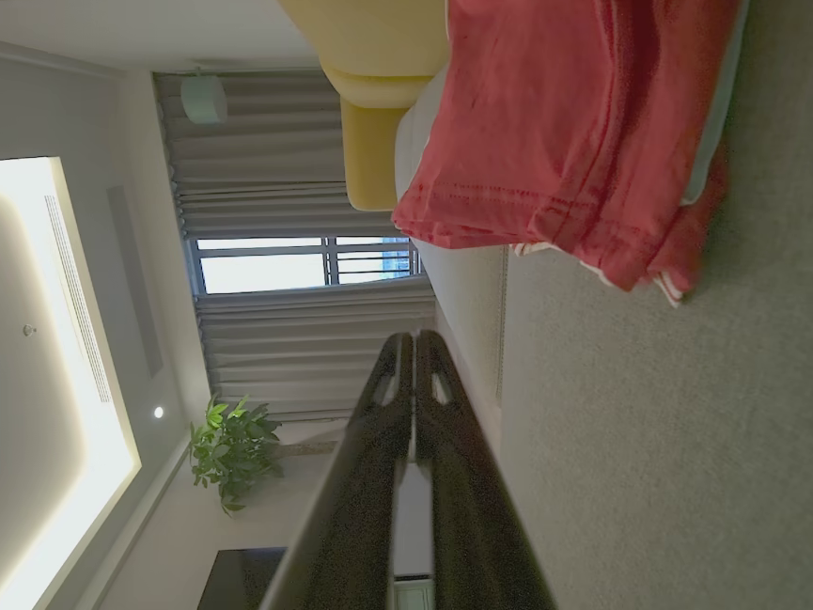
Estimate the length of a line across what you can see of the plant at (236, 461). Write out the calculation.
Real size ≈ 74.5 cm
Endpoints: (234, 406), (238, 510)
Size in pixels = √((238 - 234)² + (510 - 406)²) = 104 px
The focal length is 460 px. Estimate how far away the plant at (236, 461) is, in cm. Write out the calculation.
Depth = focal length · real size / size in pixels = 460 · 74.5 / 104 = 329.5 cm
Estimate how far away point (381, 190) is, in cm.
278.4
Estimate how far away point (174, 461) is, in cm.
392.8
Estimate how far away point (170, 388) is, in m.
3.990
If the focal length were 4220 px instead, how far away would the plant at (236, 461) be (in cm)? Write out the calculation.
Depth = focal length · real size / size in pixels = 4220 · 74.5 / 104 = 3023.0 cm
